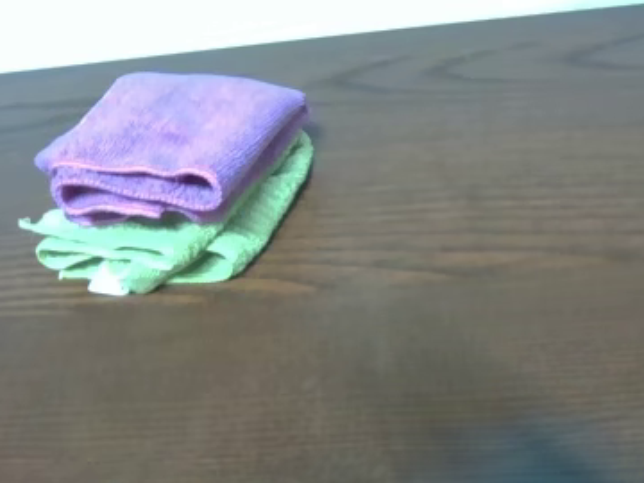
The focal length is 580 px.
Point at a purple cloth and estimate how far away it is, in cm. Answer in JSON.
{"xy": [179, 138], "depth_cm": 31.6}
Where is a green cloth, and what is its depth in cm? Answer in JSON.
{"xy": [135, 254], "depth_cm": 31.5}
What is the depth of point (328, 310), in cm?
30.6
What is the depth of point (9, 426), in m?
0.273
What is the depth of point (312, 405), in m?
0.267
